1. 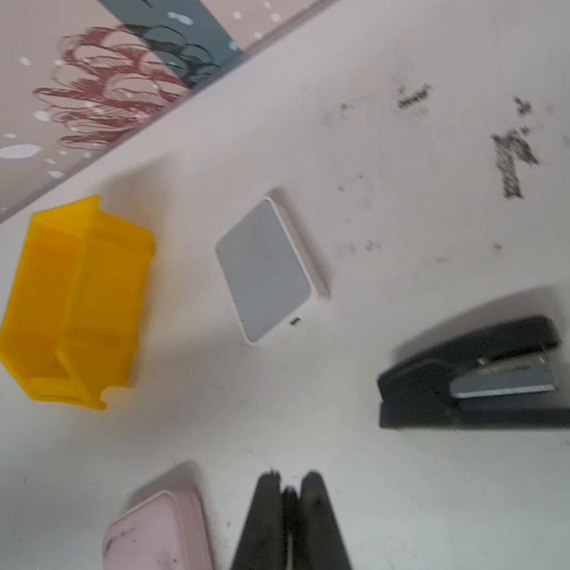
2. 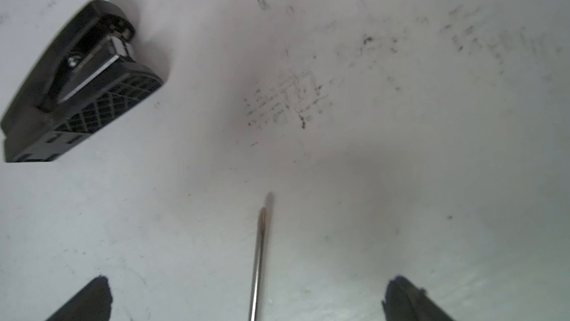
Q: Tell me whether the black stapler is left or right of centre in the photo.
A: left
